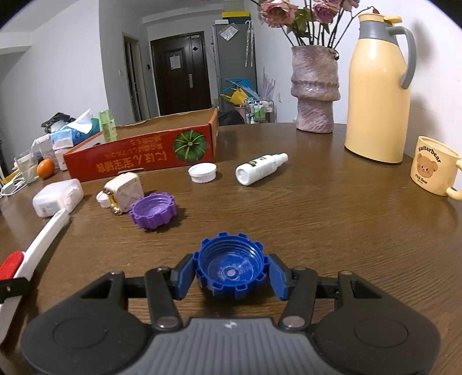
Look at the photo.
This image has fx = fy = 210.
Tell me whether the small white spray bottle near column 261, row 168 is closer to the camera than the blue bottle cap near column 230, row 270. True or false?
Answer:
False.
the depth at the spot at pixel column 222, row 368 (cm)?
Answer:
~3.9 centimetres.
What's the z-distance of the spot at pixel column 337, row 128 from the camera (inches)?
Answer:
~22.0 inches.
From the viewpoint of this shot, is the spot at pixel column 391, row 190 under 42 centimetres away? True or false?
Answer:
True.
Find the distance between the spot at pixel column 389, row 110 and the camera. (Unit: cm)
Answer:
~28.1 centimetres.
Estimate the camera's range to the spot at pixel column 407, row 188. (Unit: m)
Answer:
~0.256 metres.
